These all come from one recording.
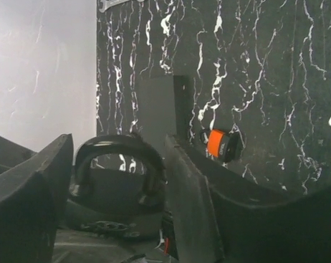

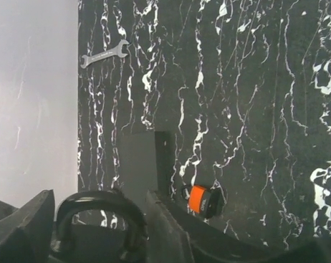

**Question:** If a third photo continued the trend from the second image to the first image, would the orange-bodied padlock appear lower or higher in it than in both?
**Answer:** higher

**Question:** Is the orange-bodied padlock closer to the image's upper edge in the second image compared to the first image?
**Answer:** no

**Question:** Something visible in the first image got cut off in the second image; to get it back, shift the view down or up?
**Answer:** down

